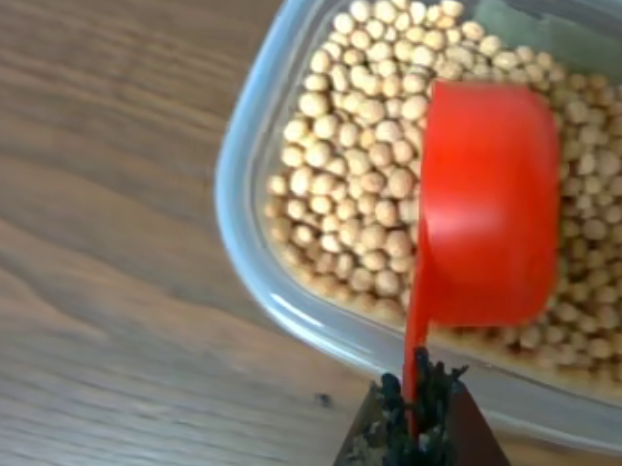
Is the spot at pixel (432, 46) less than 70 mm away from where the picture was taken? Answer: no
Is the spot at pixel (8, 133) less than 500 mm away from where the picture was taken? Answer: yes
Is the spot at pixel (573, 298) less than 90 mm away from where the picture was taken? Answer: no
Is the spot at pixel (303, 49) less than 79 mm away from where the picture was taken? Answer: no
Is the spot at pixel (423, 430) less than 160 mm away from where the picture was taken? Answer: yes
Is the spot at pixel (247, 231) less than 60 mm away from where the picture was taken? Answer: no
